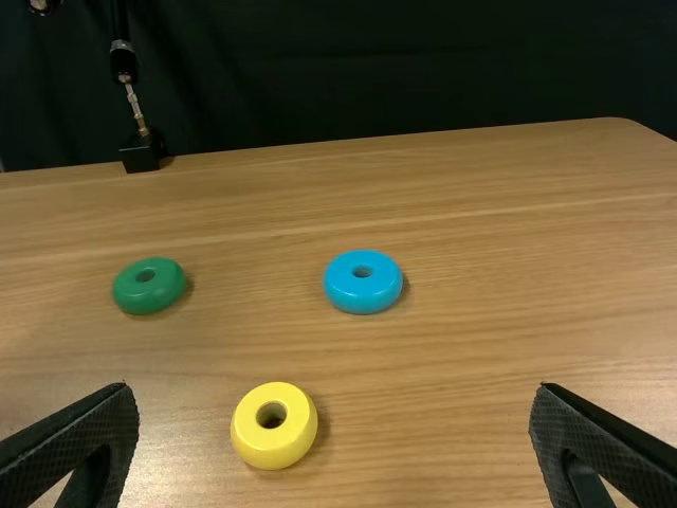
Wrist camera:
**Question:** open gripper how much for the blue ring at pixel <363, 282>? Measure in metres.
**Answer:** 0.060

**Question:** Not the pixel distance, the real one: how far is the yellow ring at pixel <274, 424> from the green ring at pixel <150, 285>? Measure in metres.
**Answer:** 0.165

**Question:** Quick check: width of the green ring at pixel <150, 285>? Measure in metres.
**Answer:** 0.058

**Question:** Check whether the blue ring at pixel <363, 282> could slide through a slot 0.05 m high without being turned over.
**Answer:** yes

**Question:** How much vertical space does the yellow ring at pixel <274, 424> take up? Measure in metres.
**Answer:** 0.022

